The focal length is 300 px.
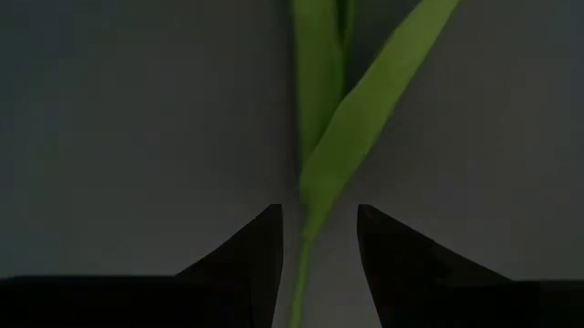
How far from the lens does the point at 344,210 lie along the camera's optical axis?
0.12 meters

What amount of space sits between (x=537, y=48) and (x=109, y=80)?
6.00 inches

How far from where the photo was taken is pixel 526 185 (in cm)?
11.8

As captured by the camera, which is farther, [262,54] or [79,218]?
[79,218]

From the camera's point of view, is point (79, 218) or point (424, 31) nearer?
point (424, 31)

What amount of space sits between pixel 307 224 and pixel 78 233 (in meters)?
0.10

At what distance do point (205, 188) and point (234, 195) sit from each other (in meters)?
0.01

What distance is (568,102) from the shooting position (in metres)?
0.11

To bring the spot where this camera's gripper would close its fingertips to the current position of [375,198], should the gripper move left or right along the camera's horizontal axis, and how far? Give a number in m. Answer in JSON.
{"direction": "right", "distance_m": 0.022}

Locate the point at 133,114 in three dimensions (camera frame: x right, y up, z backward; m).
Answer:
(-0.061, 0.019, -0.112)

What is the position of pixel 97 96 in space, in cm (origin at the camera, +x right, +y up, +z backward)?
(-7.4, 2.6, -11.0)

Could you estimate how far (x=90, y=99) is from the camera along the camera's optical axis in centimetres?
11.0

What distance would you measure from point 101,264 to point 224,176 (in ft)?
0.24

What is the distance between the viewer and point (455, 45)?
102 mm

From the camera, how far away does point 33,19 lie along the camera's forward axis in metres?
0.10

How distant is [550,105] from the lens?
0.11 metres

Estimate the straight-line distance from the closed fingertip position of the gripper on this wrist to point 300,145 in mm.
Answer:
28

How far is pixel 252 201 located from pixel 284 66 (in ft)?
0.18

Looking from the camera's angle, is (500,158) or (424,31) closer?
(424,31)

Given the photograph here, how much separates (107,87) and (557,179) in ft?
0.58

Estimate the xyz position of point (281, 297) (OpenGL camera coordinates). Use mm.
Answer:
(-6, -62, -138)

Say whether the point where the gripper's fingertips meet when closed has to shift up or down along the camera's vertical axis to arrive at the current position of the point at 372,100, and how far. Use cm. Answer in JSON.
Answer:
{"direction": "up", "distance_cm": 3.9}

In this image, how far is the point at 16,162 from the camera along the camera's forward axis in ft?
0.39

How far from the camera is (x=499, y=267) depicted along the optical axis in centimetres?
13.1

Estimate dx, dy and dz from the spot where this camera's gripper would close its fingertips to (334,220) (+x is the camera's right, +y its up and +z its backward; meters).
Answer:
(0.006, -0.004, -0.015)
